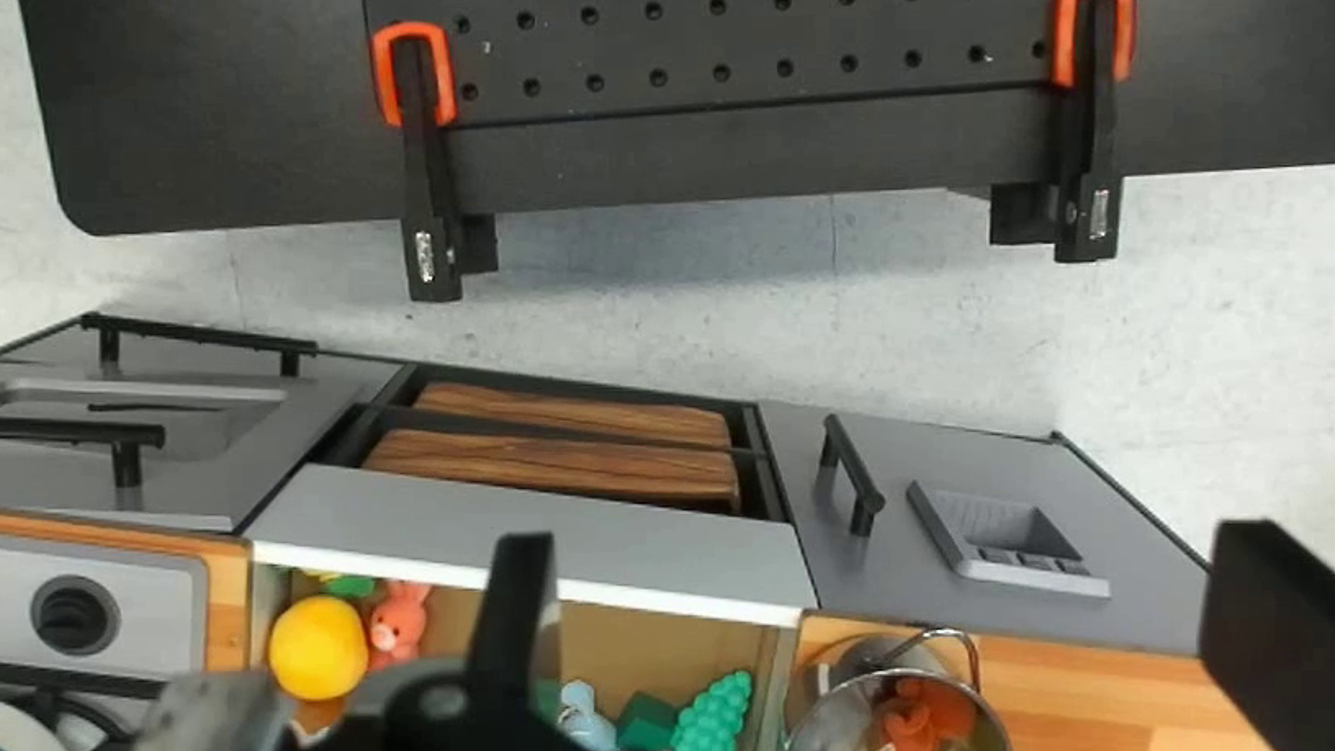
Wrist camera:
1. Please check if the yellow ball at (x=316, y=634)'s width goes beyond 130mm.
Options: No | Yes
No
